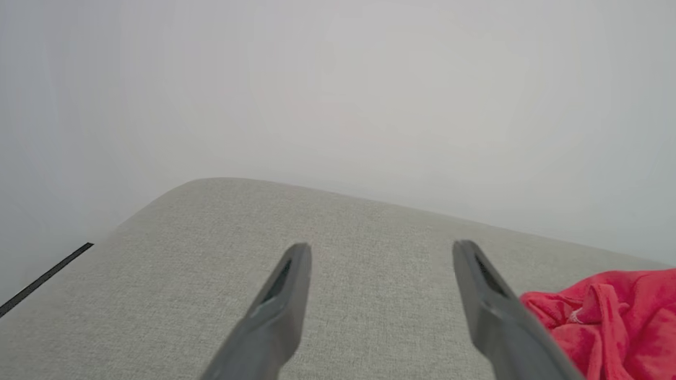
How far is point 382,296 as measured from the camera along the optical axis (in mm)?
319

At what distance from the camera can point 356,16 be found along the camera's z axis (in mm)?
539

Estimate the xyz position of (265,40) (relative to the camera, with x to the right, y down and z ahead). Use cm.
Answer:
(-11.1, -23.1, 57.6)

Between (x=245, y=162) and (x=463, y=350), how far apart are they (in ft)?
1.682

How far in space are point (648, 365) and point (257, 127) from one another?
0.600 meters

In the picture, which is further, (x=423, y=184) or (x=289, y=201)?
(x=423, y=184)

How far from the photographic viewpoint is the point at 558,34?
20.06 inches

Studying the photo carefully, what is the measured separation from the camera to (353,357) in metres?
0.262

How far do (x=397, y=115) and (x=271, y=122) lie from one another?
215 mm

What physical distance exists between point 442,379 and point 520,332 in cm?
21.7

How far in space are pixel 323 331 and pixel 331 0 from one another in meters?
0.467

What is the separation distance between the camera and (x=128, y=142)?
70.0cm

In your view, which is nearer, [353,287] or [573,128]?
[353,287]

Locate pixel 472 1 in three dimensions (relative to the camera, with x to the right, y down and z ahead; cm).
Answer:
(19.8, -27.9, 50.9)

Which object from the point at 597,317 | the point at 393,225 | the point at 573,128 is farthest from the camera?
the point at 573,128

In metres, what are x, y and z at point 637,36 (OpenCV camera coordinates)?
(0.461, -0.240, 0.493)

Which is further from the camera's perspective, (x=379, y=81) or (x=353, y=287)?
(x=379, y=81)

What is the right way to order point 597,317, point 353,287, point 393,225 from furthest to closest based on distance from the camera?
point 393,225 → point 353,287 → point 597,317

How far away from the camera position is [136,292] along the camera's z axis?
315 millimetres

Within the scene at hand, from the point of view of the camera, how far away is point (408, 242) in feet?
1.331

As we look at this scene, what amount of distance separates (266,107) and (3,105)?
425 mm

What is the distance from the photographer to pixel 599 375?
0.217 meters

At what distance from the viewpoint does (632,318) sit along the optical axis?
256 mm
